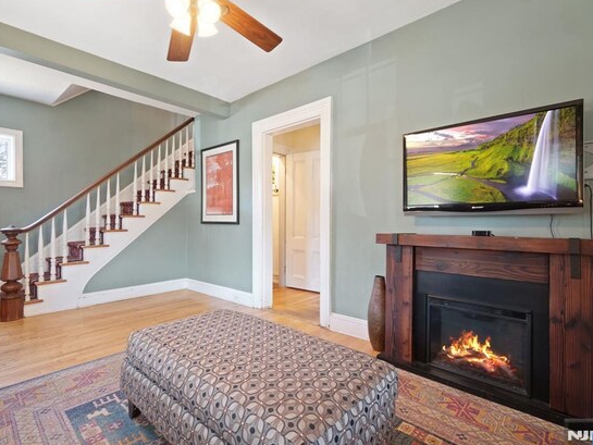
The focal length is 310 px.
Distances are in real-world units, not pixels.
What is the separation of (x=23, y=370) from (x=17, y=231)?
6.24 feet

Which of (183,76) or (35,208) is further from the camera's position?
(35,208)

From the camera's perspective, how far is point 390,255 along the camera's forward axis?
244 cm

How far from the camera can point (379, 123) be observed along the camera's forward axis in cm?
278

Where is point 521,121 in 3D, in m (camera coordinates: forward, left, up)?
(1.94, -1.38, 0.63)

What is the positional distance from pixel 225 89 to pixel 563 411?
4133mm

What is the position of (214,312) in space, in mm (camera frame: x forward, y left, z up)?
(2099, 567, -621)

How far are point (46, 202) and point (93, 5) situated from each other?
3314 millimetres

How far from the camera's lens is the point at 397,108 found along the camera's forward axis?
2671mm

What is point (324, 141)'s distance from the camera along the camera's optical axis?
3.15 metres

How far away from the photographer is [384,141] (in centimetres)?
275

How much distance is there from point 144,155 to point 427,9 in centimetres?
416

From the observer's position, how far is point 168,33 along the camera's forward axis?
263 centimetres

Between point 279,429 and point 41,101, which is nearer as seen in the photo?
point 279,429

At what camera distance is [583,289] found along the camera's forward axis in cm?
170

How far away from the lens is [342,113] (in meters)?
3.03

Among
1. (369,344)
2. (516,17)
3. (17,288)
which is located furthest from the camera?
(17,288)

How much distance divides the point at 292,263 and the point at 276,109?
8.16ft

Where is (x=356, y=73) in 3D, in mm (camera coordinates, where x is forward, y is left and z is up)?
(2932, -565, 1424)

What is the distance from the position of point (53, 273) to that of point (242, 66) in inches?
131

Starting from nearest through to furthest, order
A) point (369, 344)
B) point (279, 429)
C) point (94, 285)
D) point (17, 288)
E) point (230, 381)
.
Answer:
point (279, 429), point (230, 381), point (369, 344), point (17, 288), point (94, 285)

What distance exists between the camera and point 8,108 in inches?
159

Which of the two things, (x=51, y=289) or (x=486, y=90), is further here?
(x=51, y=289)
